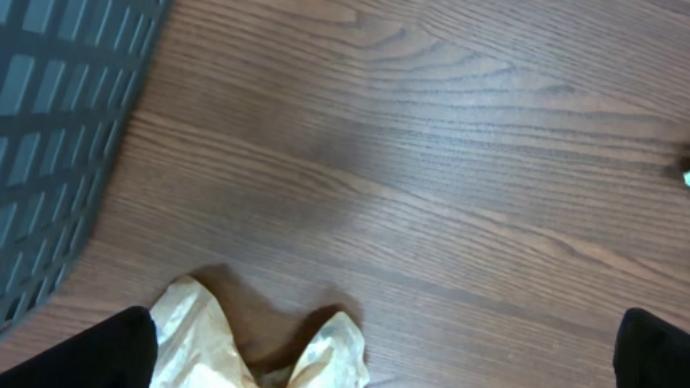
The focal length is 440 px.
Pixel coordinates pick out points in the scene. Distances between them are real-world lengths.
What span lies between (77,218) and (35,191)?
87 millimetres

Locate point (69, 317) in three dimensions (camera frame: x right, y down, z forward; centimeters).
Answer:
(-22.9, 10.3, 38.5)

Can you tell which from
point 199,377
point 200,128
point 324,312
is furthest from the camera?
point 324,312

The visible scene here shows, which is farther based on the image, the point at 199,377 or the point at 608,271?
the point at 608,271

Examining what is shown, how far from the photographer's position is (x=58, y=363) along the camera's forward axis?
73mm

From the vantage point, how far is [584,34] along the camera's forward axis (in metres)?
0.33

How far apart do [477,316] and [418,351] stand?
0.197 ft

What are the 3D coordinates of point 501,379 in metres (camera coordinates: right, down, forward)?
(0.141, 0.166, 0.385)

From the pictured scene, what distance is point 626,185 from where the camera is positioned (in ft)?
1.15

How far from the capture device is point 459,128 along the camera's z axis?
34.7cm

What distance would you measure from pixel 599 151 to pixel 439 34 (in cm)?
16.6

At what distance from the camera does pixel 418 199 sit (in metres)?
0.36

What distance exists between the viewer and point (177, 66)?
0.34 metres

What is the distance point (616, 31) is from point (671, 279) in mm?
223

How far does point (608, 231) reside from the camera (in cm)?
35.9

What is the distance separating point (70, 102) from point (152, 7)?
0.09m

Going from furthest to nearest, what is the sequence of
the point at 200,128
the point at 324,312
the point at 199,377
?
the point at 324,312 > the point at 200,128 > the point at 199,377

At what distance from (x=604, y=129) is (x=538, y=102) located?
6.2 cm

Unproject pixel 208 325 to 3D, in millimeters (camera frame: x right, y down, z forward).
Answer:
(-103, 100, 345)

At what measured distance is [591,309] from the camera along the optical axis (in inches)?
14.63

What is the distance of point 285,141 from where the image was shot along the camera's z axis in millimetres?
353

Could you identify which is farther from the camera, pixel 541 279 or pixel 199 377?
pixel 541 279

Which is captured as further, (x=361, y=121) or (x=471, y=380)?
(x=471, y=380)
